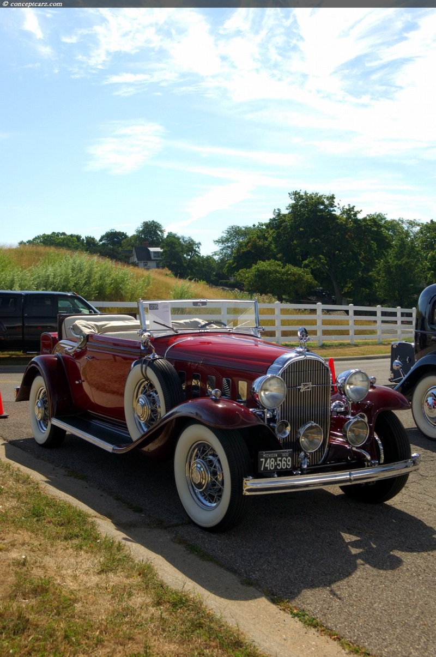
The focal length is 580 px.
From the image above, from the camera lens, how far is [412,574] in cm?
361

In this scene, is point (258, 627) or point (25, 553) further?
point (25, 553)

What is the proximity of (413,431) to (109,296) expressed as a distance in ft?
52.9

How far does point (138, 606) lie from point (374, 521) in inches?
88.3

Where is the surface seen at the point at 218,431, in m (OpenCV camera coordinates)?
(0.01, 0.72, 4.08)

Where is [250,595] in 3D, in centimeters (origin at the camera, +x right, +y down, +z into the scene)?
(19, 150, 327)

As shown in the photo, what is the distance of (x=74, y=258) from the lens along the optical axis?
2253 centimetres

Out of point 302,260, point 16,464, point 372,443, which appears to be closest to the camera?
point 372,443

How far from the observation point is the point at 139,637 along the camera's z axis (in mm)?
2666

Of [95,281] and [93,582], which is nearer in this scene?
[93,582]

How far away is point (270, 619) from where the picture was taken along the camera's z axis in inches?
119

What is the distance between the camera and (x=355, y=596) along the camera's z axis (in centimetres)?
331

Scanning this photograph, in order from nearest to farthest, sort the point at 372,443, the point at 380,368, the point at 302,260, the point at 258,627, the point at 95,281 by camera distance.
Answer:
the point at 258,627
the point at 372,443
the point at 380,368
the point at 95,281
the point at 302,260

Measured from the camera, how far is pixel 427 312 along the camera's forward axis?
324 inches

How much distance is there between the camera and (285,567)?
12.0 ft

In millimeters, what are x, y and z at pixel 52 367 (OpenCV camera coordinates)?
(-1932, 458, 6793)

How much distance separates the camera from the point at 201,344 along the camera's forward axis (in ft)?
17.6

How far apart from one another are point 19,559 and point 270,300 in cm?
2405

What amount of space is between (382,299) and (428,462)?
2192 inches

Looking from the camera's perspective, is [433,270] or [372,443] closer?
[372,443]

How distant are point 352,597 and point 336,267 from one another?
53.5 m

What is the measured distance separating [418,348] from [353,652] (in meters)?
6.11

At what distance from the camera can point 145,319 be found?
233 inches
